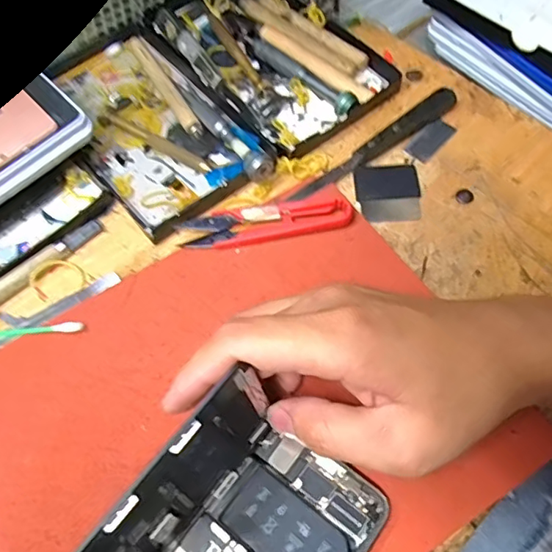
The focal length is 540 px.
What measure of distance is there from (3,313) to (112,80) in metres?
0.186

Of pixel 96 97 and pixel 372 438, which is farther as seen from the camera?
pixel 96 97

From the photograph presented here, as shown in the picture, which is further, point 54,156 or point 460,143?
point 460,143

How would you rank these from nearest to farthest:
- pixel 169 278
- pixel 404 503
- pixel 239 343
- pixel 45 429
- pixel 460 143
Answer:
pixel 239 343 → pixel 404 503 → pixel 45 429 → pixel 169 278 → pixel 460 143

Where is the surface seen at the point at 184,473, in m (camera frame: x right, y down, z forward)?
(-0.044, 0.096, 0.262)

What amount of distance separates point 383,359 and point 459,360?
32 mm

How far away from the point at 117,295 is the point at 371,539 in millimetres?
183

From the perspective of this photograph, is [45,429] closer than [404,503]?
No

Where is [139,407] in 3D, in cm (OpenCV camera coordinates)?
(-7.0, 6.8, 27.7)

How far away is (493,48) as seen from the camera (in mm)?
387

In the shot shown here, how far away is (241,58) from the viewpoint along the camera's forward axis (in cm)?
38.3

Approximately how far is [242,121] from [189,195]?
63 mm

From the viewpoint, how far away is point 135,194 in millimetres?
342

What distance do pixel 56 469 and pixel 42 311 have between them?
0.091 metres

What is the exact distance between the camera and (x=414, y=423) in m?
0.205

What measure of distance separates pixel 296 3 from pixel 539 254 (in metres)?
0.255

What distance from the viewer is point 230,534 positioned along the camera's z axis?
0.241 meters

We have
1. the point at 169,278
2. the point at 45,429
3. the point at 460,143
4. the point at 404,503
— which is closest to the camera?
the point at 404,503

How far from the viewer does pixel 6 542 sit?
250 mm

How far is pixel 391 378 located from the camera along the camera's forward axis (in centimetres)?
20.3

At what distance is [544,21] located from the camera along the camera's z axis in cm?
38.9

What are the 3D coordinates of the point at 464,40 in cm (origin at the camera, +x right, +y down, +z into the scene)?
(14.1, -17.7, 40.5)

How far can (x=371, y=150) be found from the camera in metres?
0.345
